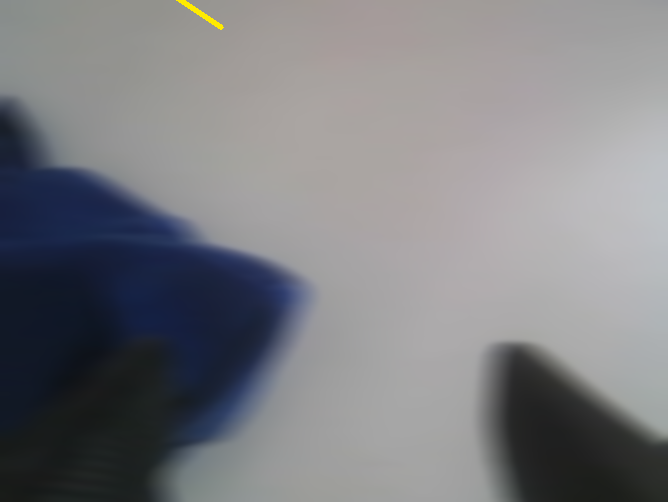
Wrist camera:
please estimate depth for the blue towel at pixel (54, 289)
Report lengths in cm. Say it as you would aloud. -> Twenty-nine centimetres
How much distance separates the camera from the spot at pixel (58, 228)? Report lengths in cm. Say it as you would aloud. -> Thirty-one centimetres
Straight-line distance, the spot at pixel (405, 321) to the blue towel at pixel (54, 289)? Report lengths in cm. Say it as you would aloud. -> Nineteen centimetres
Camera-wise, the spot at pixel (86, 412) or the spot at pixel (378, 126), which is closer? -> The spot at pixel (86, 412)
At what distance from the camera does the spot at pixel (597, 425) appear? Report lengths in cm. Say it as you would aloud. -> Nine centimetres
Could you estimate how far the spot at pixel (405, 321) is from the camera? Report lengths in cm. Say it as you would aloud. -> Thirty-six centimetres
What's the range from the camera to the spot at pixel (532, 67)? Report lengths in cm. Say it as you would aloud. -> Forty centimetres
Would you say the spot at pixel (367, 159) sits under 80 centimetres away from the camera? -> Yes
